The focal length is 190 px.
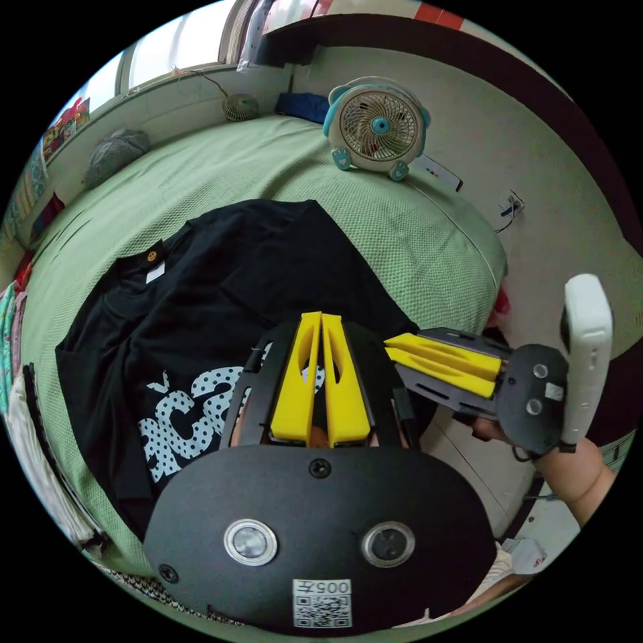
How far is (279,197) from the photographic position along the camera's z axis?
0.353m

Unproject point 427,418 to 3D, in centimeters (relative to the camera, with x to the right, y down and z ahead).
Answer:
(17.6, 15.3, 27.1)

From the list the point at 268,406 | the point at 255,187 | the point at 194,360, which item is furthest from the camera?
the point at 255,187

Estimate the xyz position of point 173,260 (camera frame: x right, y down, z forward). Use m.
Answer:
(-0.274, -0.123, 0.261)

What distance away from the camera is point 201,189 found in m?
0.330

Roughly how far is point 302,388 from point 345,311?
0.698ft

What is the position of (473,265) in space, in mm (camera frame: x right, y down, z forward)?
(434, -182, 429)

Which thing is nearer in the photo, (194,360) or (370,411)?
(370,411)

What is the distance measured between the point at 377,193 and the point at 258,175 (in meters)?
0.327

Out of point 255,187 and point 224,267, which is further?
point 255,187

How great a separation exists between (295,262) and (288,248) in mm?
31

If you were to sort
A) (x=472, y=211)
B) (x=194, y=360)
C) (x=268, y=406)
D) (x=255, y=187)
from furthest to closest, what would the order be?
(x=472, y=211), (x=255, y=187), (x=194, y=360), (x=268, y=406)

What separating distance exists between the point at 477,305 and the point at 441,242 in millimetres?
194

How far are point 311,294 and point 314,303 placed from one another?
0.047 ft

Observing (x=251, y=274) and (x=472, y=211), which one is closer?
(x=251, y=274)

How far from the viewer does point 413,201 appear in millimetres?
471

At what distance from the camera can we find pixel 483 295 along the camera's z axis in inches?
16.00

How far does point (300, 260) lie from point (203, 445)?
0.306 meters

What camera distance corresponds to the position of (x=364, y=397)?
7.5cm

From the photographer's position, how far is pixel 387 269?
0.334m

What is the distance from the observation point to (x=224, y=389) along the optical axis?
210mm

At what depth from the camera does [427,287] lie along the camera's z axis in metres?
0.342

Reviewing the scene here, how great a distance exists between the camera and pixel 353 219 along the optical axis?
364 mm
